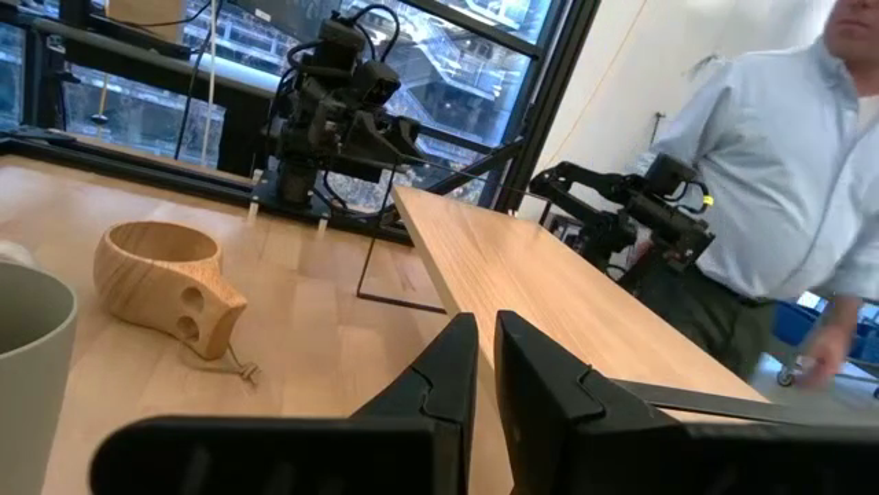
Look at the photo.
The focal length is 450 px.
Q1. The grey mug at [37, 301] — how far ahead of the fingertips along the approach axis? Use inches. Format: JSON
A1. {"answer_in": 2.8}

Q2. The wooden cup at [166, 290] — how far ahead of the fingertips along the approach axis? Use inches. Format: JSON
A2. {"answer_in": 8.7}

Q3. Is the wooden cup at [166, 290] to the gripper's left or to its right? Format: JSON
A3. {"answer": "left"}

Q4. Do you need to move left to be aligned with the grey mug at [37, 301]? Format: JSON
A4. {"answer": true}

